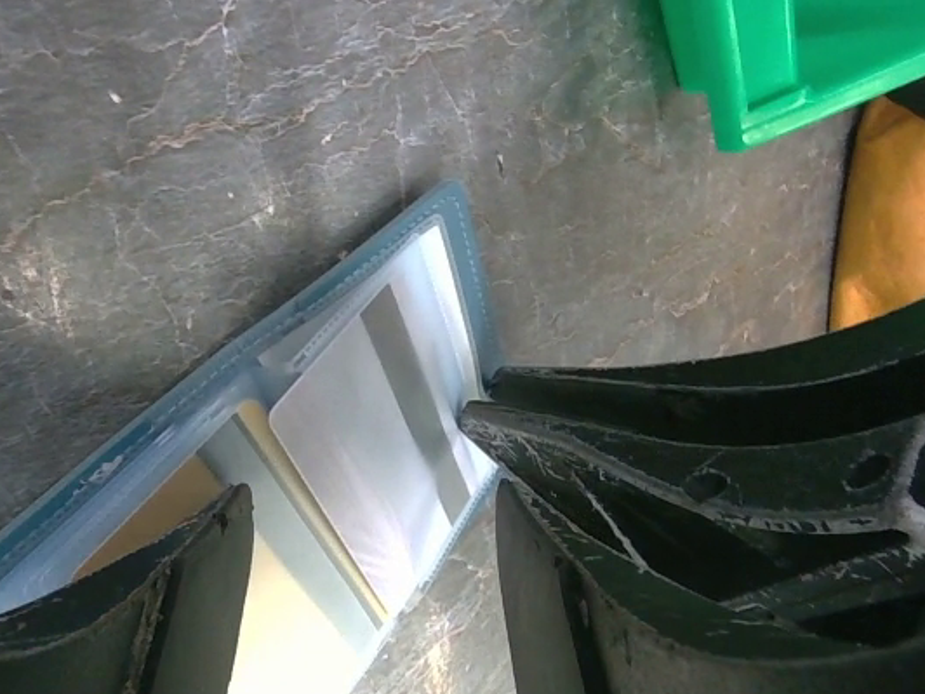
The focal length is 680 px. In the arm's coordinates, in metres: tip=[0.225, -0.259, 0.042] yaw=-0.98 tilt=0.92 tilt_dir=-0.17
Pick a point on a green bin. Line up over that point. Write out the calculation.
Green bin: at (778, 65)
Spot straight below the gripper: (307, 479)
Offset right in the picture ≈ 0.167 m
Offset up in the picture ≈ 0.112 m
Picture right, in the arm's axes = (cos(yaw), sin(yaw)) = (cos(-0.98), sin(-0.98)) = (0.557, -0.830)
Picture up, in the arm's axes = (-sin(yaw), cos(yaw)) = (0.830, 0.557)
Move = offset right × picture right + offset up × picture up = 0.167 × (0.557, -0.830) + 0.112 × (0.830, 0.557) = (0.186, -0.076) m
Target = tip + move = (0.225, -0.259) + (0.186, -0.076) = (0.411, -0.335) m
Length of the move = √(0.186² + (-0.076)²) = 0.201 m
Lined up before the move (within 0.02 m)? 0.201 ≥ 0.02, so no
